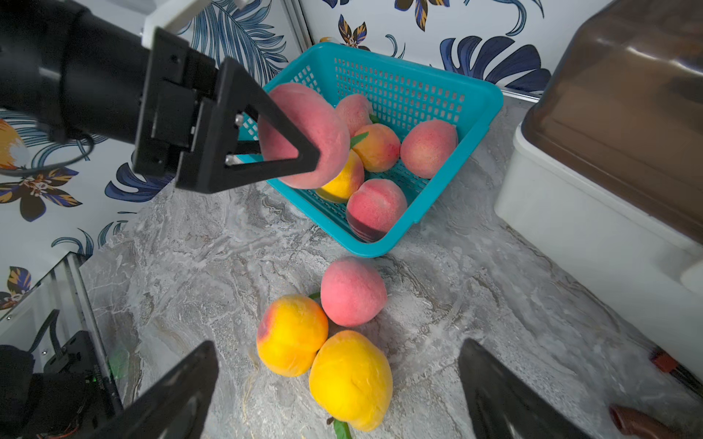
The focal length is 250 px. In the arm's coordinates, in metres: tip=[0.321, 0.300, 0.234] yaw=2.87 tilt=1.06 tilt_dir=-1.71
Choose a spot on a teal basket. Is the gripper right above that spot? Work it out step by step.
Teal basket: at (487, 99)
Where the gripper would land: (381, 373)
Gap right in the picture ≈ 0.155 m
Gap up in the picture ≈ 0.264 m
Picture right, in the arm's axes = (cos(yaw), sin(yaw)) = (cos(2.87), sin(2.87)) = (-0.963, 0.268)
Picture up, in the arm's axes = (-sin(yaw), cos(yaw)) = (-0.268, -0.963)
Move = gap right × picture right + gap up × picture up = 0.155 × (-0.963, 0.268) + 0.264 × (-0.268, -0.963) = (-0.220, -0.213) m
New position = tip + move = (0.321, 0.300) + (-0.220, -0.213) = (0.101, 0.087) m
Length of the move = √((-0.220)² + (-0.213)²) = 0.306 m
Lined up (within 0.02 m)? 0.306 ≥ 0.02, so no
